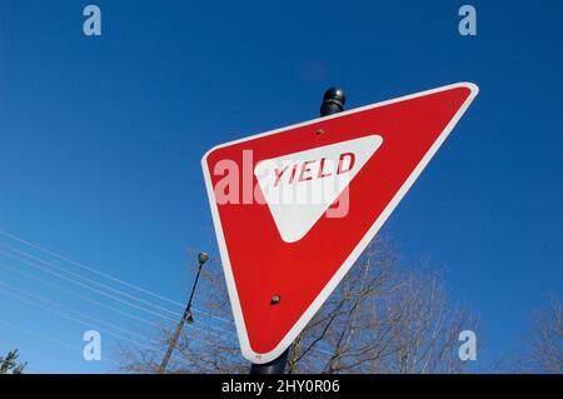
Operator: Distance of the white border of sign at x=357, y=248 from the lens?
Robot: Around 109.8 centimetres
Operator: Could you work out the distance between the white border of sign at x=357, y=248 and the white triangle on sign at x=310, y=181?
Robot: Around 19.3 centimetres
